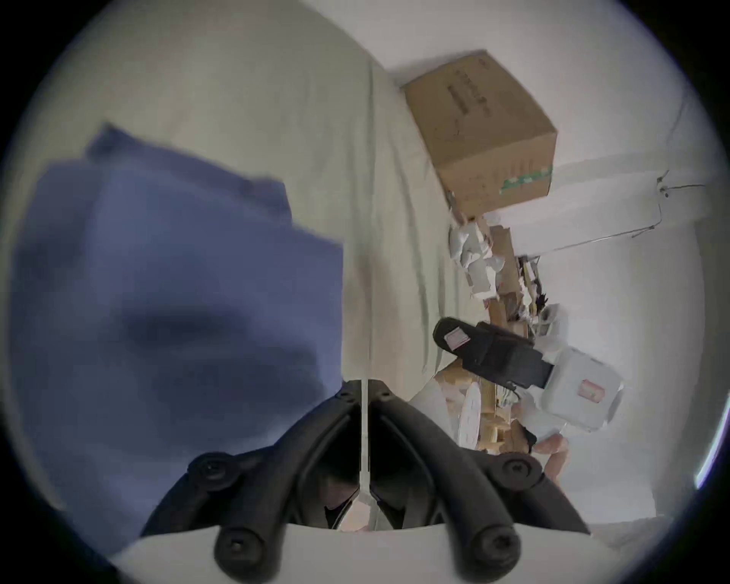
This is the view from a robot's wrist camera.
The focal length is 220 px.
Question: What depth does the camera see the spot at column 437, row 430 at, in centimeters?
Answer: 6.3

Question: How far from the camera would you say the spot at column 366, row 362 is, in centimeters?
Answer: 21.0

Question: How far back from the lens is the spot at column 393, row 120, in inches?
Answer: 17.2

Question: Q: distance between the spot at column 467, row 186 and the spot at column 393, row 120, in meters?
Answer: 0.480

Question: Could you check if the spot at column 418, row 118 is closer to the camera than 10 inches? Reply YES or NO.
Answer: NO.

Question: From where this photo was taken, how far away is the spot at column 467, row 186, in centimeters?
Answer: 76.6

